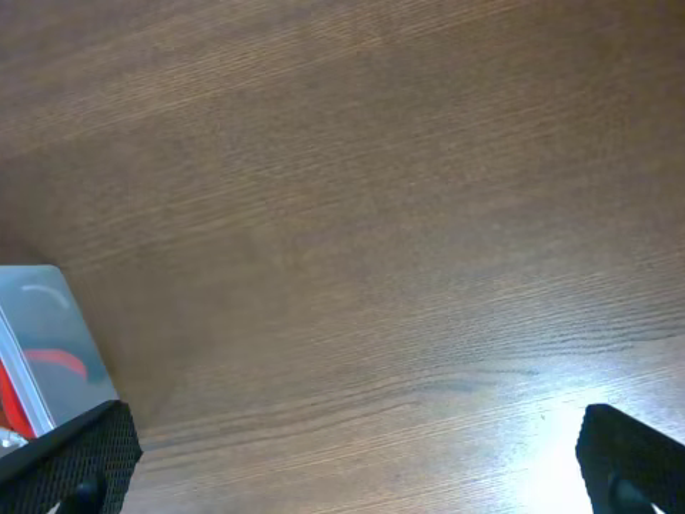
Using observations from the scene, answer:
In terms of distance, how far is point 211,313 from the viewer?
369 millimetres

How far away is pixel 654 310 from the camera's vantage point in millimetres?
354

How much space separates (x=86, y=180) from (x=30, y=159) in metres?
0.05

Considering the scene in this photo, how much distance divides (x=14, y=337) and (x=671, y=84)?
48.5cm

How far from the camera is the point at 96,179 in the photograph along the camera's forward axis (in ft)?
1.20

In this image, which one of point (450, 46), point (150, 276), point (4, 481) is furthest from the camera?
point (150, 276)

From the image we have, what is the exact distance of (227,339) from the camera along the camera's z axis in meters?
0.37

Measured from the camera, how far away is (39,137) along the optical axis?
1.198 feet

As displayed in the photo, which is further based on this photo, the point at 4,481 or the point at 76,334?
the point at 76,334

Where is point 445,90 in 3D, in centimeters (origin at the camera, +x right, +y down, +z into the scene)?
(7.9, -12.6, 34.9)

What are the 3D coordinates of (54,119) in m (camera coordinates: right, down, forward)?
(-0.224, -0.108, 0.363)

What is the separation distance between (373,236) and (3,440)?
33.9cm

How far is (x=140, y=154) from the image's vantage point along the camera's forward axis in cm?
36.3

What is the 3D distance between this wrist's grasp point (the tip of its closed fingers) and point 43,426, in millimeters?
266

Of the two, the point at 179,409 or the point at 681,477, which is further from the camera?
the point at 179,409

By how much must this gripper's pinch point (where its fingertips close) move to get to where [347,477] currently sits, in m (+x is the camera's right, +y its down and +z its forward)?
(0.002, 0.144, 0.279)

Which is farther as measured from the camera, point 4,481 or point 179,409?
point 179,409

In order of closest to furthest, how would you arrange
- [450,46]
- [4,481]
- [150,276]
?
1. [4,481]
2. [450,46]
3. [150,276]

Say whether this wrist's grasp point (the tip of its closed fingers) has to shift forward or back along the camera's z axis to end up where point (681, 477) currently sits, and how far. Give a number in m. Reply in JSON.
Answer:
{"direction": "back", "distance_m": 0.030}

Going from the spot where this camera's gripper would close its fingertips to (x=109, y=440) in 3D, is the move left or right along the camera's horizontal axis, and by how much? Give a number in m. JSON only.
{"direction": "left", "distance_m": 0.045}

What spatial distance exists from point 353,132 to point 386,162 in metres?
0.03

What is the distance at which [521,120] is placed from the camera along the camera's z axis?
348 mm

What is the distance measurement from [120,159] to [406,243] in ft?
0.76

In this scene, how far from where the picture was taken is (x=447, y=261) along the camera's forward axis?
1.175 feet

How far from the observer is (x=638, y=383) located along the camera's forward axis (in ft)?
1.18

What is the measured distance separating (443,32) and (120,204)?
0.28 meters

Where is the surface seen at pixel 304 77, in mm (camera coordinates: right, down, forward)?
(-29, -137, 353)
